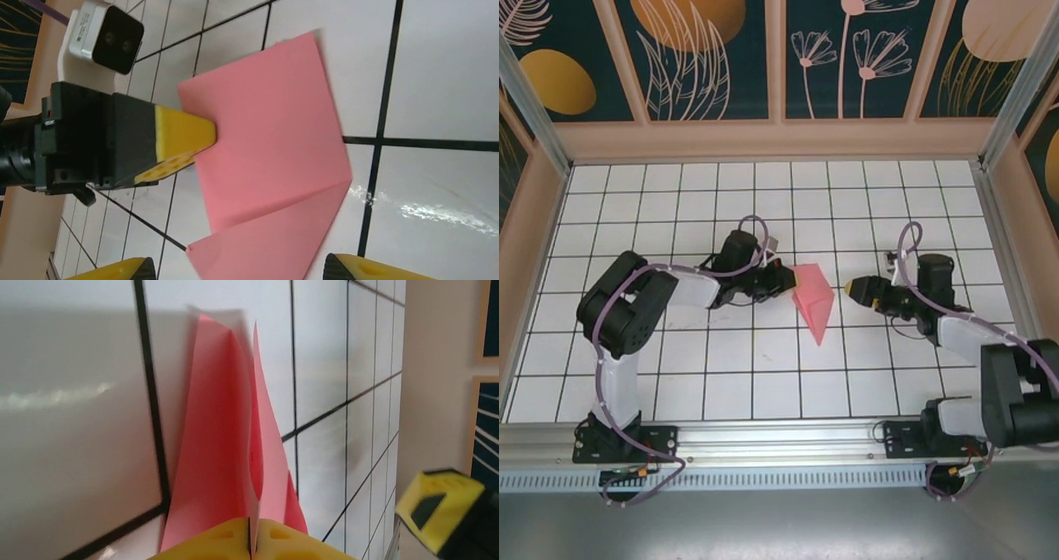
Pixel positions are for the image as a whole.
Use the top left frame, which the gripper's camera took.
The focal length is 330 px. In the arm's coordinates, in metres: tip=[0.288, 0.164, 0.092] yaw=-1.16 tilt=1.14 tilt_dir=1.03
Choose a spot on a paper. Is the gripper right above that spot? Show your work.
Paper: at (274, 157)
Where the gripper would land: (390, 271)
Gap right in the picture ≈ -0.054 m
Gap up in the picture ≈ 0.067 m
Picture right, in the arm's axes = (cos(yaw), sin(yaw)) = (cos(-1.16), sin(-1.16)) = (0.399, -0.917)
Picture up, in the arm's axes = (-sin(yaw), cos(yaw)) = (0.917, 0.399)
Move = gap right × picture right + gap up × picture up = -0.054 × (0.399, -0.917) + 0.067 × (0.917, 0.399) = (0.040, 0.076) m
Goal = tip + move = (0.288, 0.164) + (0.040, 0.076) = (0.328, 0.240) m
Length of the move = √(0.040² + 0.076²) = 0.086 m
Lined up (within 0.02 m)? 0.086 ≥ 0.02, so no
